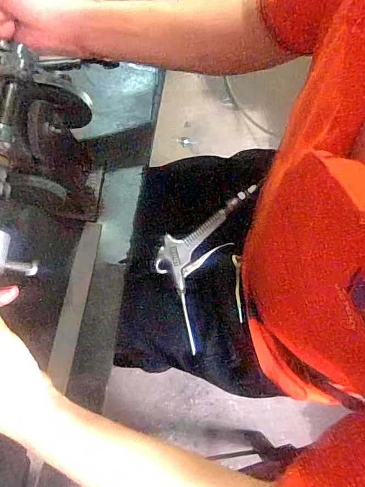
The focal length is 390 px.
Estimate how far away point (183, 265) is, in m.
0.542
